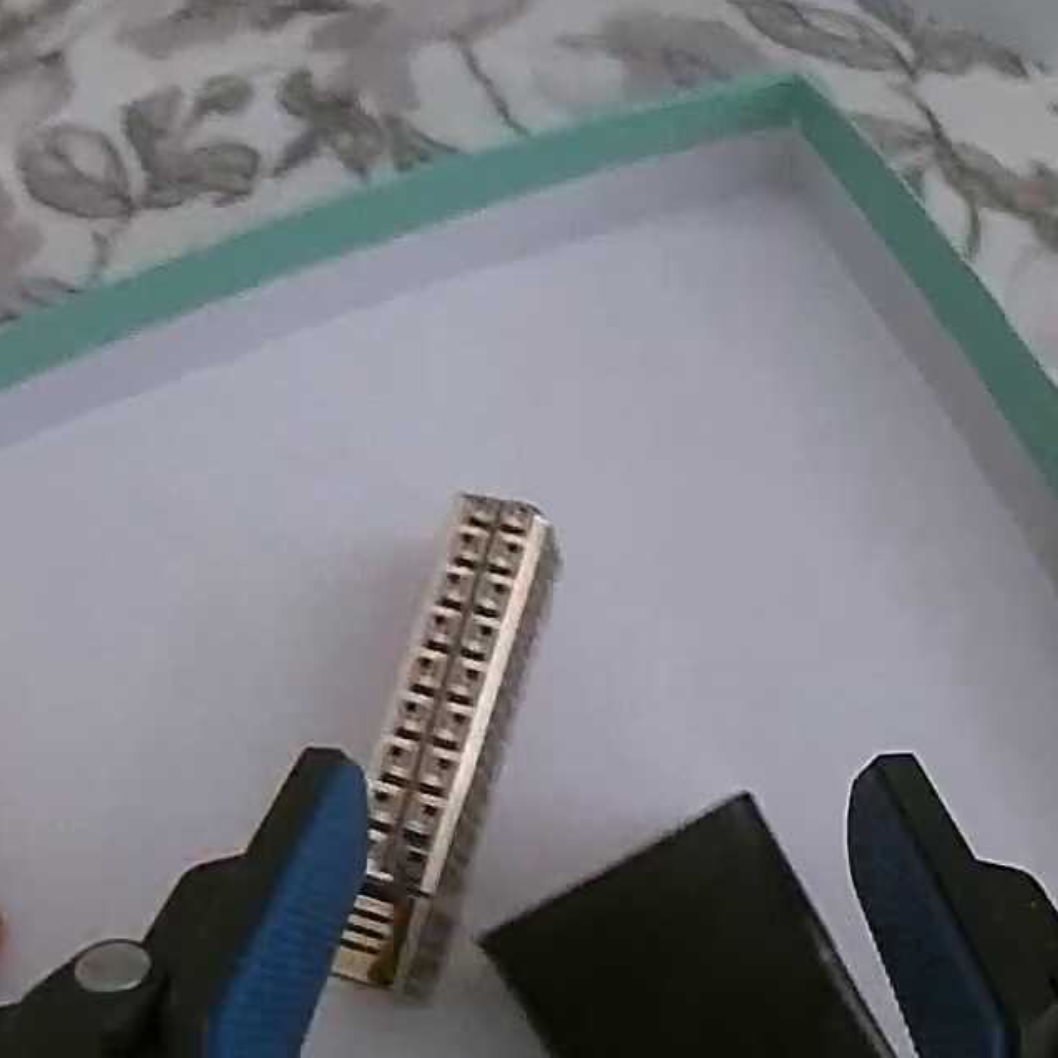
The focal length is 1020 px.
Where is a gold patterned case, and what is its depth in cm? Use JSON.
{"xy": [452, 736], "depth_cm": 14.8}
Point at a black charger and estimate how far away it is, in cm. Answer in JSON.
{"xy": [706, 1010], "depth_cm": 11.9}
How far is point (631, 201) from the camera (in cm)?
21.8
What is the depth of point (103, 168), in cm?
24.9
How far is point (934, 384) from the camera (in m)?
0.196
